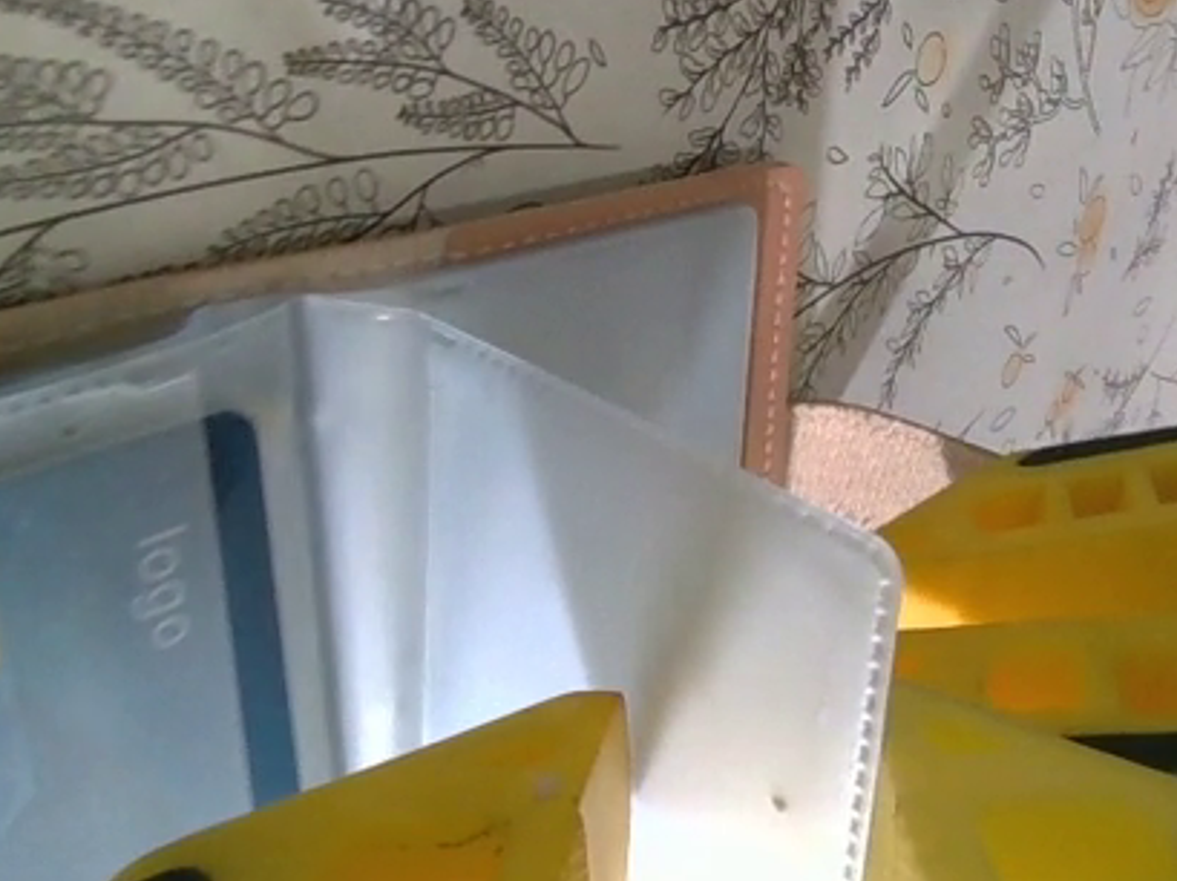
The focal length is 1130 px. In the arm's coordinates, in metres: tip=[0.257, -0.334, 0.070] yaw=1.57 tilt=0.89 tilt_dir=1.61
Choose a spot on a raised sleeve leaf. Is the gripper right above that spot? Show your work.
Raised sleeve leaf: pixel (654, 588)
Going straight down, the gripper lands at: (733, 735)
Offset right in the picture: about -0.001 m
Offset up in the picture: about 0.011 m
Picture right, in the arm's axes = (cos(yaw), sin(yaw)) = (cos(1.57), sin(1.57)) = (0.001, 1.000)
Picture up, in the arm's axes = (-sin(yaw), cos(yaw)) = (-1.000, 0.001)
Move = offset right * picture right + offset up * picture up = -0.001 * (0.001, 1.000) + 0.011 * (-1.000, 0.001) = (-0.011, -0.001) m
New position = tip + move = (0.257, -0.334) + (-0.011, -0.001) = (0.246, -0.335) m
Length of the move = sqrt((-0.011)^2 + (-0.001)^2) = 0.011 m
Lined up (within 0.02 m)? 0.011 < 0.02, so yes
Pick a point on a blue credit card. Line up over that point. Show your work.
Blue credit card: pixel (21, 617)
Going straight down, the gripper lands at: (733, 735)
Offset right in the picture: about -0.037 m
Offset up in the picture: about 0.014 m
Picture right, in the arm's axes = (cos(yaw), sin(yaw)) = (cos(1.57), sin(1.57)) = (0.001, 1.000)
Picture up, in the arm's axes = (-sin(yaw), cos(yaw)) = (-1.000, 0.001)
Move = offset right * picture right + offset up * picture up = -0.037 * (0.001, 1.000) + 0.014 * (-1.000, 0.001) = (-0.014, -0.037) m
New position = tip + move = (0.257, -0.334) + (-0.014, -0.037) = (0.243, -0.371) m
Length of the move = sqrt((-0.014)^2 + (-0.037)^2) = 0.040 m
Already lined up (within 0.02 m)? 0.040 >= 0.02, so no
